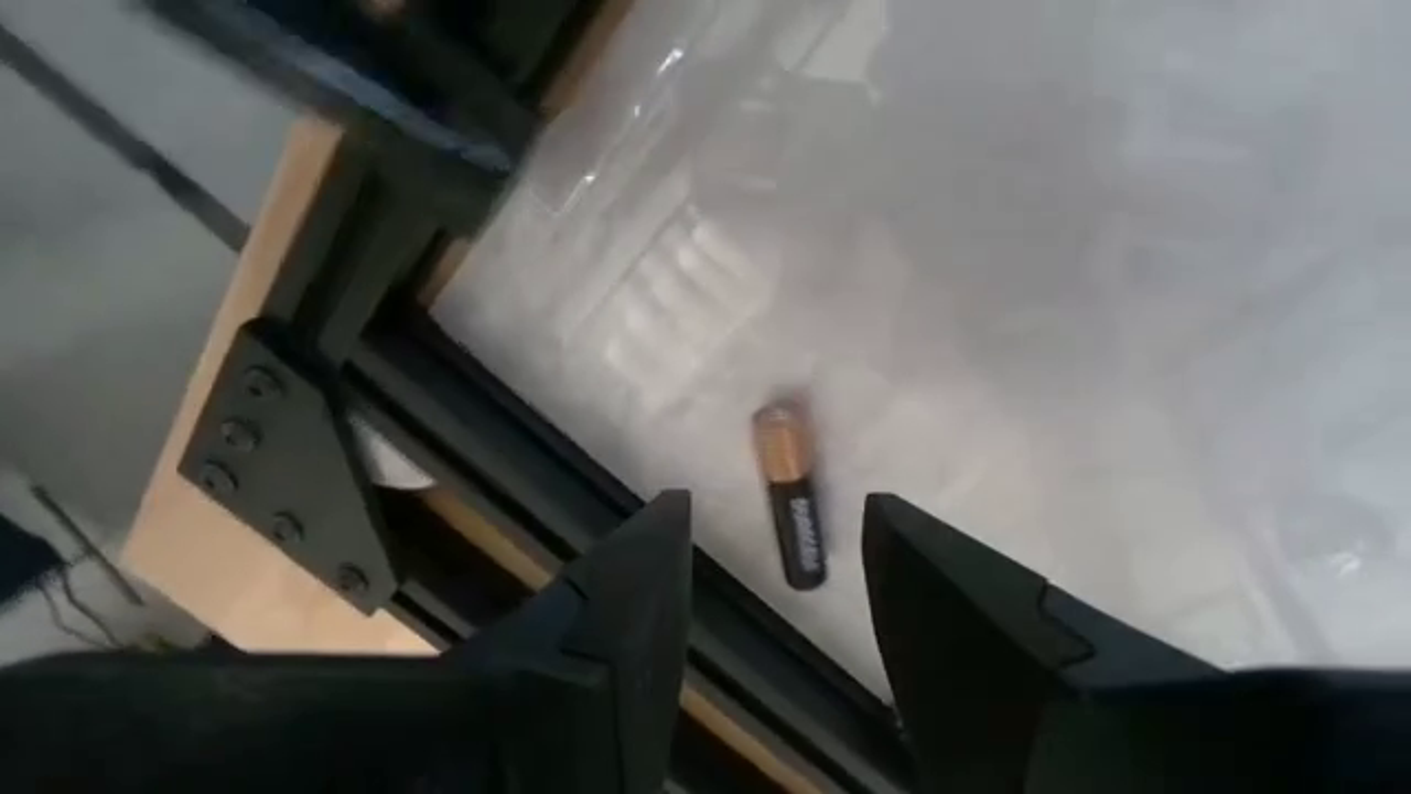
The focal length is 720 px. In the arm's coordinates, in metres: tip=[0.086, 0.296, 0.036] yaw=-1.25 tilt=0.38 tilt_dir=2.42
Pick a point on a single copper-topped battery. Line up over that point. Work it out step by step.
Single copper-topped battery: pixel (788, 497)
Where the gripper would land: (826, 407)
Gap right in the image ≈ -0.006 m
Gap up in the image ≈ -0.020 m
Image right, in the arm's axes = (cos(yaw), sin(yaw)) = (cos(-1.25), sin(-1.25)) = (0.315, -0.949)
Image up, in the arm's axes = (-sin(yaw), cos(yaw)) = (0.949, 0.315)
Move = gap right · image right + gap up · image up = -0.006 · (0.315, -0.949) + (-0.020) · (0.949, 0.315) = (-0.021, -0.001) m
Target = tip + move = (0.086, 0.296) + (-0.021, -0.001) = (0.065, 0.295) m
Distance to move = √((-0.021)² + (-0.001)²) = 0.021 m
Lined up before the move (within 0.02 m)? 0.021 ≥ 0.02, so no
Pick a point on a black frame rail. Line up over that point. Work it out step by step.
Black frame rail: pixel (552, 477)
Where the gripper would land: (826, 407)
Gap right in the image ≈ -0.055 m
Gap up in the image ≈ -0.020 m
Image right, in the arm's axes = (cos(yaw), sin(yaw)) = (cos(-1.25), sin(-1.25)) = (0.315, -0.949)
Image up, in the arm's axes = (-sin(yaw), cos(yaw)) = (0.949, 0.315)
Move = gap right · image right + gap up · image up = -0.055 · (0.315, -0.949) + (-0.020) · (0.949, 0.315) = (-0.036, 0.046) m
Target = tip + move = (0.086, 0.296) + (-0.036, 0.046) = (0.050, 0.342) m
Distance to move = √((-0.036)² + 0.046²) = 0.058 m
Lined up before the move (within 0.02 m)? 0.058 ≥ 0.02, so no
